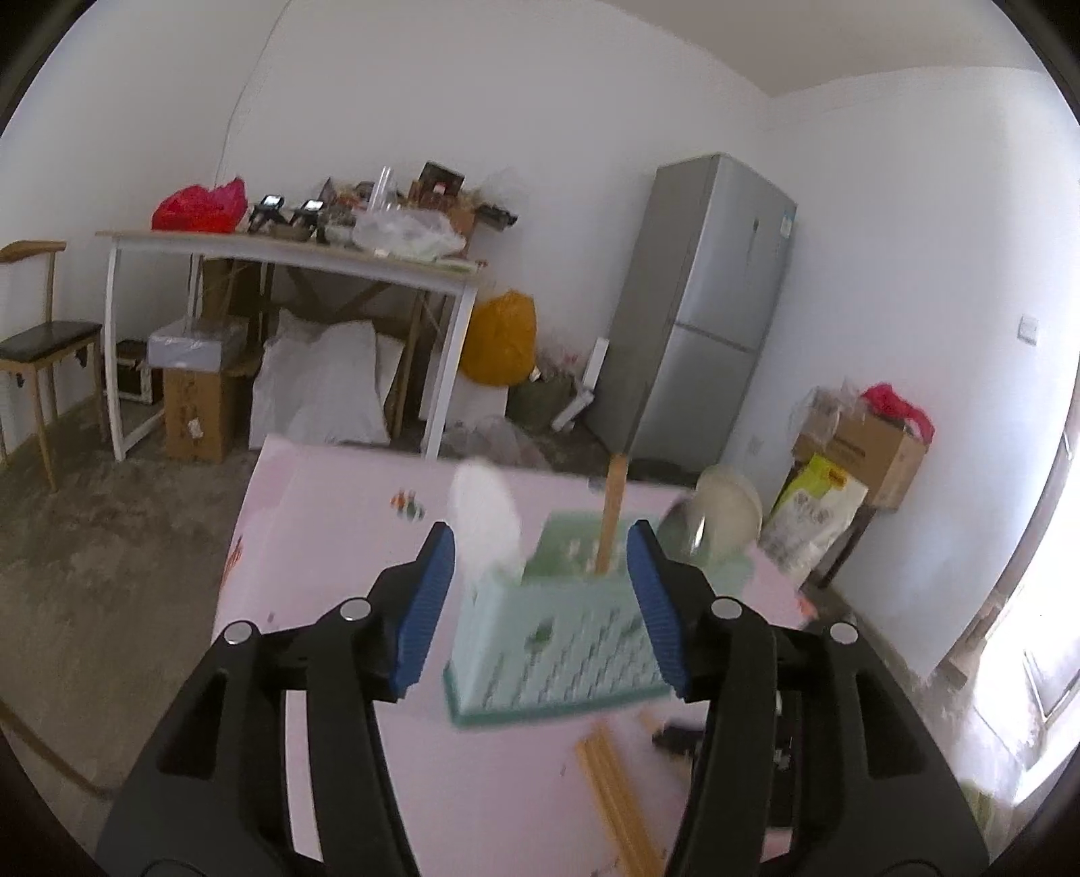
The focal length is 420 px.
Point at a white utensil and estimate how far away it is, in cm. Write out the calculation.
Position in the image: (487, 519)
Edge pixels: (471, 460), (495, 575)
Span in the image = sqrt((495 - 471)^2 + (575 - 460)^2) = 117 px
True span: about 5.5 cm
Depth = focal length * true span / span in the image = 420 * 5.5 / 117 = 19.7 cm
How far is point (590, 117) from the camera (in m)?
1.81
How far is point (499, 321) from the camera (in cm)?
174.2
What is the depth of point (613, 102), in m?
1.80
